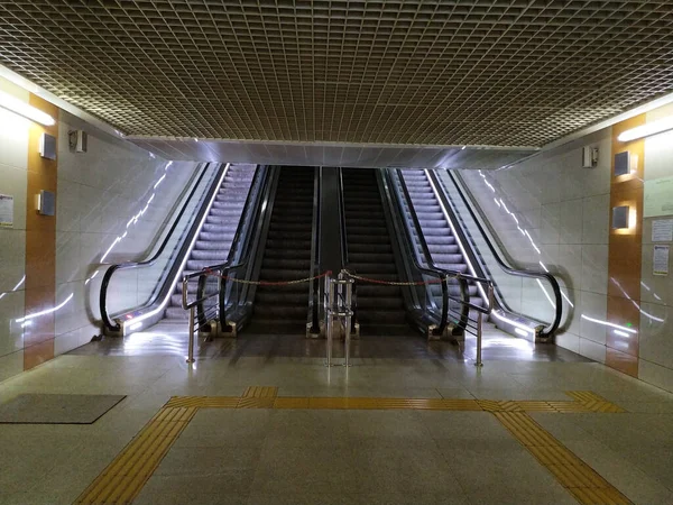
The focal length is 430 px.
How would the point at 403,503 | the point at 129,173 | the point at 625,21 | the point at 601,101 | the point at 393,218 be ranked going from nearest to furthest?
the point at 403,503 → the point at 625,21 → the point at 601,101 → the point at 129,173 → the point at 393,218

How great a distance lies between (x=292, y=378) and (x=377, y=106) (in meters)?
2.98

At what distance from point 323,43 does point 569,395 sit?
3814 mm

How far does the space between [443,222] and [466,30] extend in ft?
24.2

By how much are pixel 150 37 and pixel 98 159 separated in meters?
3.21

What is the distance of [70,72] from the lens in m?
3.83

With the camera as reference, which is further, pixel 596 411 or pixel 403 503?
pixel 596 411

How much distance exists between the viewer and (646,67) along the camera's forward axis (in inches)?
136

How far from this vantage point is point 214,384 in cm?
426

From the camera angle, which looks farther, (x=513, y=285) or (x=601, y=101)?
(x=513, y=285)

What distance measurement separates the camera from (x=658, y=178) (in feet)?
14.4

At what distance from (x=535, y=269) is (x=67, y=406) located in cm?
626

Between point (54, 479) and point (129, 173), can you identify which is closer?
point (54, 479)

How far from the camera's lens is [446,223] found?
33.1 feet

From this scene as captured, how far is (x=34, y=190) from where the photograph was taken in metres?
4.60

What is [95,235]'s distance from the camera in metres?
5.83

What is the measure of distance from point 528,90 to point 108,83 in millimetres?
3913

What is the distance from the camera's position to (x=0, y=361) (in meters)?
4.18

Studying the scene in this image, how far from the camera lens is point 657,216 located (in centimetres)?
439

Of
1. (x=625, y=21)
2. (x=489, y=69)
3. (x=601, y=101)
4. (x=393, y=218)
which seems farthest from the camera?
(x=393, y=218)

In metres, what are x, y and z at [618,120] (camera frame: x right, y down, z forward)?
(3.18, -1.49, 4.91)

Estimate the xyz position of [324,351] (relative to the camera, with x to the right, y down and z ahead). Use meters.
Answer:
(-0.15, 1.28, 5.59)

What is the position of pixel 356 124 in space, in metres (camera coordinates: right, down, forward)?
(0.24, -1.56, 5.28)
